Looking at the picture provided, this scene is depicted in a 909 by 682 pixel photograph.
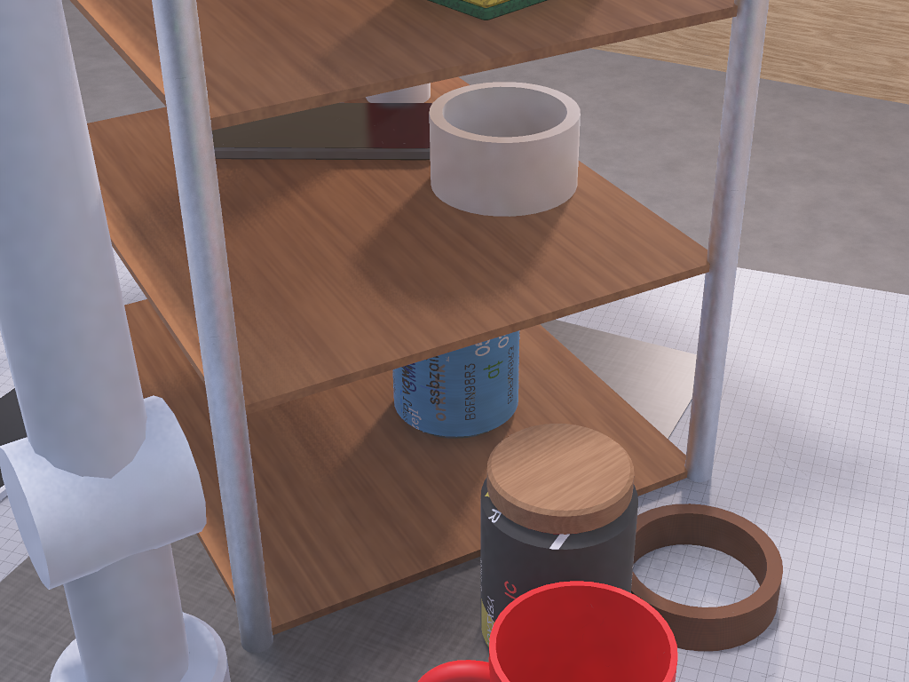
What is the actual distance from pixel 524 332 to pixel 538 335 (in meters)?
0.01

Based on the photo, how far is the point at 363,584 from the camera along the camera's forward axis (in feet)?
2.45

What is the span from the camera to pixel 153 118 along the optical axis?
92.5cm

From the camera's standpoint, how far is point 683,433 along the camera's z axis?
34.33 inches

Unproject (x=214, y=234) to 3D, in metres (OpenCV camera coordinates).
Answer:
(-0.104, -0.046, 0.576)

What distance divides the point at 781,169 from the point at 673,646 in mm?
2277

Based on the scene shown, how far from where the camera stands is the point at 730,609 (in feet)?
2.31

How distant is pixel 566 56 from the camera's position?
3.28 m

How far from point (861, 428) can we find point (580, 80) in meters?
2.38

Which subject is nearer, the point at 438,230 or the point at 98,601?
the point at 98,601

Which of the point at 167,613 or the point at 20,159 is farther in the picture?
the point at 167,613

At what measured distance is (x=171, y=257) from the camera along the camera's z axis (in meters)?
0.76

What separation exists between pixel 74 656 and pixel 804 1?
2.71 metres

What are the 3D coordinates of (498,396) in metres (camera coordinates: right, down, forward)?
(0.028, 0.035, 0.846)

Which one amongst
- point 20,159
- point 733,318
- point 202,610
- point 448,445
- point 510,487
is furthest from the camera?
point 733,318

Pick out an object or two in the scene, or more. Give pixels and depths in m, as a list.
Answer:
- jar [555,514]: 0.632 m

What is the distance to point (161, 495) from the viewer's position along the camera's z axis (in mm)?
578

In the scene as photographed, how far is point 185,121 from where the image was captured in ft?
1.79
